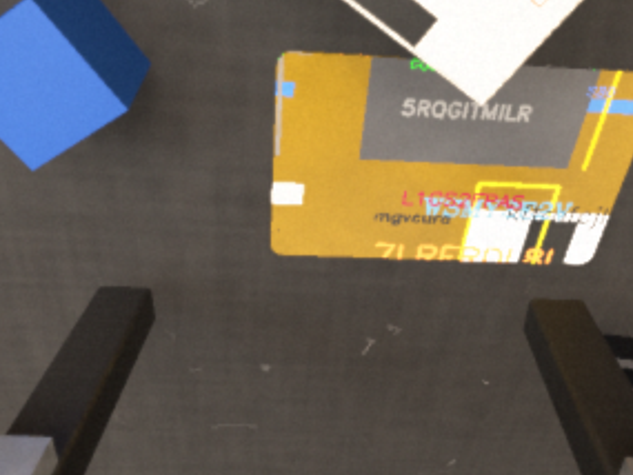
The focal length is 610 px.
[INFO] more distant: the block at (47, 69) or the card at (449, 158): the card
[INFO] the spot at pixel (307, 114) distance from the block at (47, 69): 5.4 cm
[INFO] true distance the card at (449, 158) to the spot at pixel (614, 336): 8.4 cm
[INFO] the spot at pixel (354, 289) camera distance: 16.9 cm
